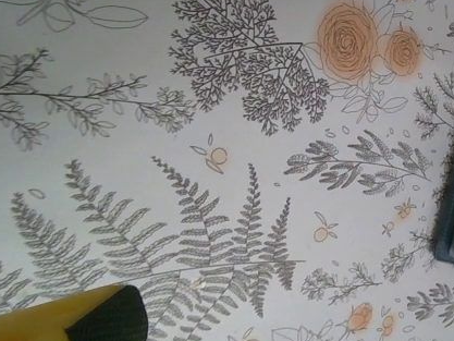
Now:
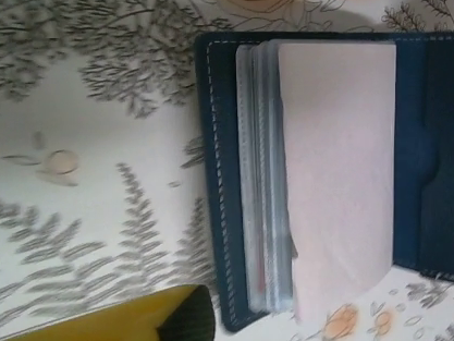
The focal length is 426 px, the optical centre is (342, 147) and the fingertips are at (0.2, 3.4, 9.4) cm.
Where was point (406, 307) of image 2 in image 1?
[405, 316]
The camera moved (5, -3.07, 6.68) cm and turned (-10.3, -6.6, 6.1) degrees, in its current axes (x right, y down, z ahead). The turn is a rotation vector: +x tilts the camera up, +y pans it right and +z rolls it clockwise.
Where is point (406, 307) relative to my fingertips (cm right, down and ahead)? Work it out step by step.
In image 1: (405, 316)
Lens distortion: small
Corrected for the turn = (405, 316) rotated by (10.3, 6.6, -6.1) degrees = (465, 226)
Disparity in y = 226 - 307 = -81 px
Pixels from centre = 226 - 147 = 79 px
Depth = (focal length · move down - pixels from centre · move ahead) / disparity = (426 · (-3.07) - 79 · 6.68) / (-81) = (-1307.82 - 527.72) / (-81) = -1835.54 / (-81) = 22.7 cm
Right of the camera = (x - centre x) · depth / focal length = (406 - 342) · 22.7 / 426 = 3.4 cm
Down from the camera = (y - centre y) · depth / focal length = (307 - 147) · 22.7 / 426 = 8.5 cm
From the fingertips = (right, down, depth) - fingertips = (3.4, 8.5, 22.7) - (0.2, 3.4, 9.4) = (3.2, 5.1, 13.3) cm
Between the fingers? no
